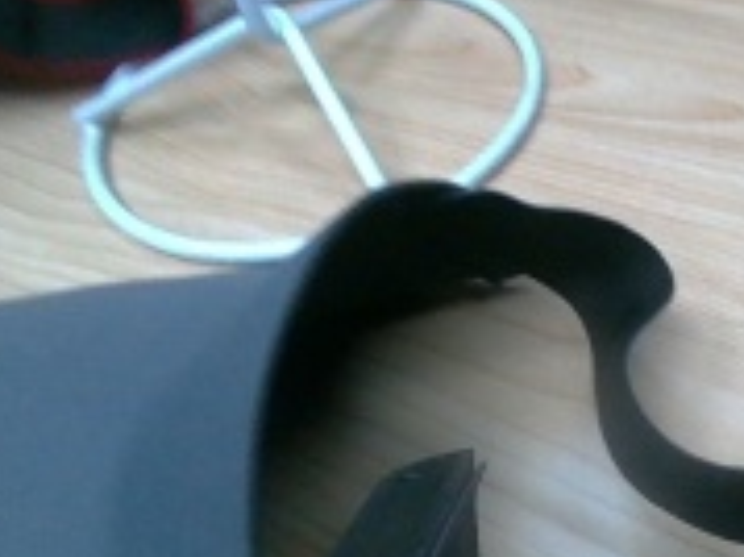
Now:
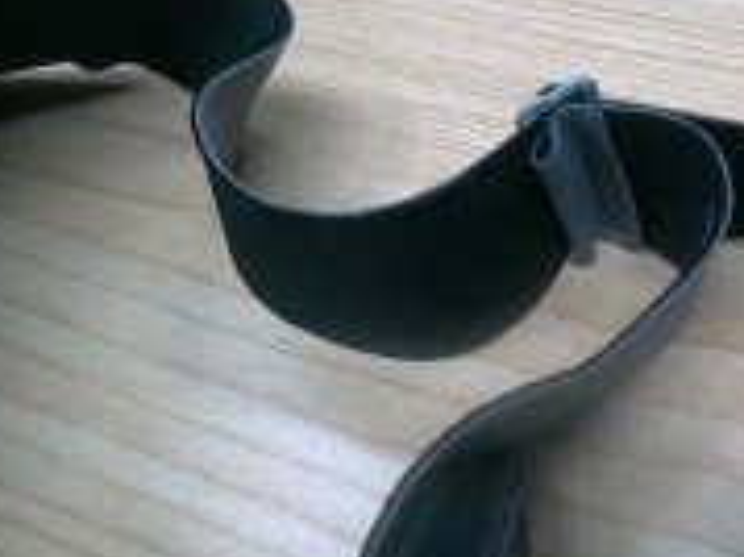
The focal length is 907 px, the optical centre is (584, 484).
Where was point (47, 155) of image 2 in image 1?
[463, 344]
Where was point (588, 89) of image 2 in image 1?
out of view
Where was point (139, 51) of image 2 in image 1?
[537, 273]
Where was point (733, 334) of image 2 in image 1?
out of view
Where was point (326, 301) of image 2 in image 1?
[694, 501]
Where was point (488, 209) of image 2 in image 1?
out of view
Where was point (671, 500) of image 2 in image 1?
out of view
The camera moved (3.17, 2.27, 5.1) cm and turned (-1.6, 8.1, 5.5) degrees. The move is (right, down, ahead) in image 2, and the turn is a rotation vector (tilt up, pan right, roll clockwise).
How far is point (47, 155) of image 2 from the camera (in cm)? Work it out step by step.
Match in image 1: (463, 344)
Lens distortion: small
Corrected for the turn = (463, 344) rotated by (1.6, -8.1, -5.5) degrees = (314, 332)
Disparity in x = 314 - 47 = 267 px
Pixels from centre = 314 - 584 = -270 px
Depth = (focal length · move right - pixels from centre · move ahead) / disparity = (907 · 3.17 - (-270) · 5.1) / 267 = (2875.19 - (-1377)) / 267 = 4252.19 / 267 = 15.9 cm
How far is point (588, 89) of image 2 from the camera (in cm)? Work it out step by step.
Match in image 1: out of view, so can't triangulate
Estimated depth ≈ 10.9 cm
